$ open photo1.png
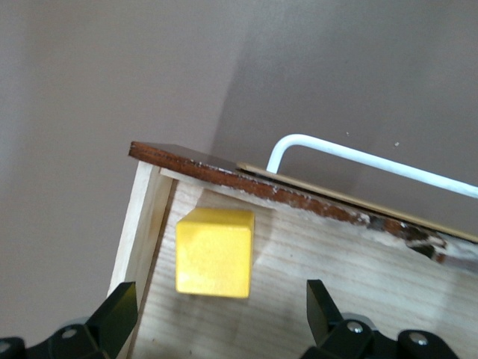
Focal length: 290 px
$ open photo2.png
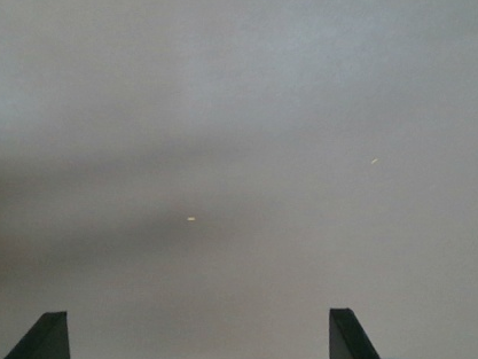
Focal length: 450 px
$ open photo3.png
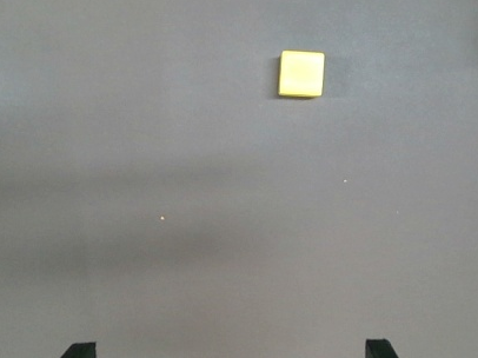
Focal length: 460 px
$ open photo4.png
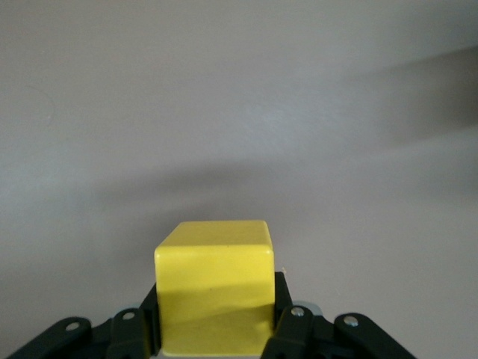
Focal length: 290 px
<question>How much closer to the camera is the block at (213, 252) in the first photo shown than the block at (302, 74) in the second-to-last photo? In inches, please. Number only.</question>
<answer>13.2</answer>
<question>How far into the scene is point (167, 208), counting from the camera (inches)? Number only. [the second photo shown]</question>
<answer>22.9</answer>
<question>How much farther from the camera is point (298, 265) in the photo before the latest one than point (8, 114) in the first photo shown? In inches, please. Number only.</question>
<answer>9.7</answer>
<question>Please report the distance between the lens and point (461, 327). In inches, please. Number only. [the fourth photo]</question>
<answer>15.9</answer>
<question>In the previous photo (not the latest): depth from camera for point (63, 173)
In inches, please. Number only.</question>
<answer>24.0</answer>
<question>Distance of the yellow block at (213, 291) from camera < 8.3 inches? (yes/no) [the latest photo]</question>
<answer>Yes</answer>
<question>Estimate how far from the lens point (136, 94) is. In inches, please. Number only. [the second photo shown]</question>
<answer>21.8</answer>
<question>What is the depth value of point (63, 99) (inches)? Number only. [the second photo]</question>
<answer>21.9</answer>
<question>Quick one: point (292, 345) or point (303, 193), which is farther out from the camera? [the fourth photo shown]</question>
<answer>point (303, 193)</answer>
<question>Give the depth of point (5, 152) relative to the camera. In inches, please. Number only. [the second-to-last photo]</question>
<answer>24.0</answer>
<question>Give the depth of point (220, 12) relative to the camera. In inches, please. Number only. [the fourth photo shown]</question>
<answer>14.2</answer>
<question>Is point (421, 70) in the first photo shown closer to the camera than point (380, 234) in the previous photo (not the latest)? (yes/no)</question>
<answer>Yes</answer>
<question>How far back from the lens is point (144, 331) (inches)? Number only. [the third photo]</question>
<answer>25.1</answer>
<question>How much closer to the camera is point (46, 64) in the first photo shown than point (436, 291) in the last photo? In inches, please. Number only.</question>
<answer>2.1</answer>
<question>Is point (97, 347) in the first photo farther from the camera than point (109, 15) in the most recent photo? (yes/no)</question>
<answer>No</answer>
